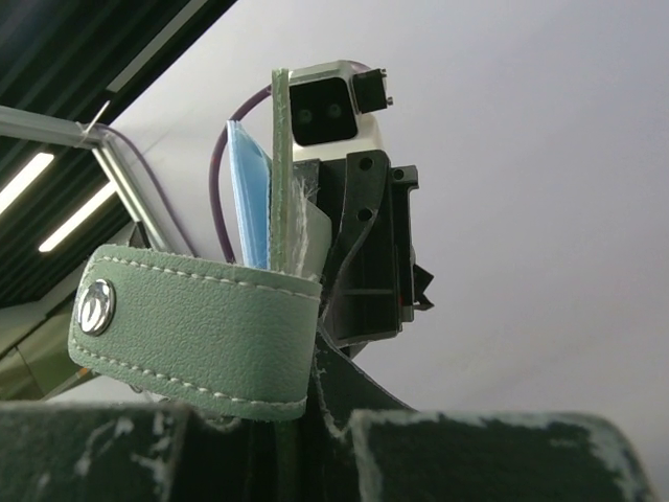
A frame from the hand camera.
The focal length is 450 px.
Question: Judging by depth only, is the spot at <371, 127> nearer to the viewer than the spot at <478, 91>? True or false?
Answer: true

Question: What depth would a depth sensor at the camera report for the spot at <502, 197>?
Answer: 25.7 inches

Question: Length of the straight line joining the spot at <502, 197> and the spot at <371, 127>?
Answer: 16.7 inches

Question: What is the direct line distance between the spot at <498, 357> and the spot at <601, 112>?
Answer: 14.1 inches

